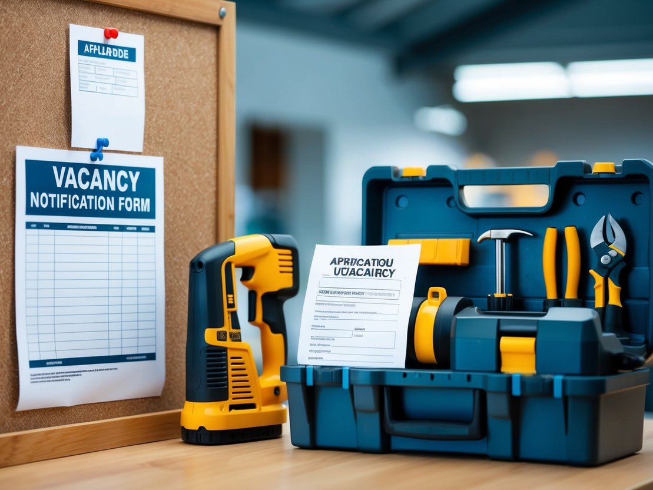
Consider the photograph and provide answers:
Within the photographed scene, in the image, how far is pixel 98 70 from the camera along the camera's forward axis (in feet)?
3.21

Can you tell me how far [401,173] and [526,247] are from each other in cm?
18

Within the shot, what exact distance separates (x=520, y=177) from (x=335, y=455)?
381 millimetres

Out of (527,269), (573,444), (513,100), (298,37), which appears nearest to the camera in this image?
(573,444)

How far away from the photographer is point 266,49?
5.61m

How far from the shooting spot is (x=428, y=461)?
88 cm

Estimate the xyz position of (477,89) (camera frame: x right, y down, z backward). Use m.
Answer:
(1.26, -1.29, -7.18)

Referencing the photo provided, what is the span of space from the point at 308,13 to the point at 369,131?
1.26 metres

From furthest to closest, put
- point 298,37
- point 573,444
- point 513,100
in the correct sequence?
1. point 513,100
2. point 298,37
3. point 573,444

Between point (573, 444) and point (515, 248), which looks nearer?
point (573, 444)

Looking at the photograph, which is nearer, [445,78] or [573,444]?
[573,444]

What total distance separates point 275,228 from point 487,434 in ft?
15.2

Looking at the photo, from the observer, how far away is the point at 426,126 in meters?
7.01

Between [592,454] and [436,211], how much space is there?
36 cm

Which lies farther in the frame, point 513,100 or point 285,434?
point 513,100

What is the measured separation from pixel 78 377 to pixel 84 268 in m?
0.12

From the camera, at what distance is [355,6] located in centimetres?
569

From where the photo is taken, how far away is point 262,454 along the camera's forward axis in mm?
916

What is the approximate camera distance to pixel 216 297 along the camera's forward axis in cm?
97

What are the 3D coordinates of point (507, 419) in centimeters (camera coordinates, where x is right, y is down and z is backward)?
(18, 17, -85)

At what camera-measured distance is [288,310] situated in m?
5.52

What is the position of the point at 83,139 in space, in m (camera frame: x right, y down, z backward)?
(-0.27, -0.12, -0.96)

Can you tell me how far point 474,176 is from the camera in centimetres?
103
